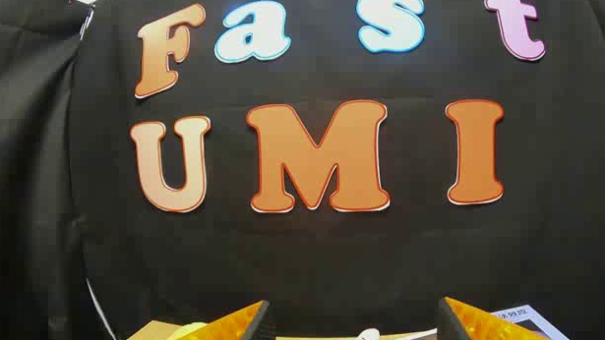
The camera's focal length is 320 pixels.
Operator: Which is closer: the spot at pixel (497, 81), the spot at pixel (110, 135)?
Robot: the spot at pixel (497, 81)
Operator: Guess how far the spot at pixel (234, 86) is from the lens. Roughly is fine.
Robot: 86 centimetres
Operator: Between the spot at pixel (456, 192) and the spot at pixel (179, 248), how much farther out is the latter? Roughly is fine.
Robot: 14 centimetres
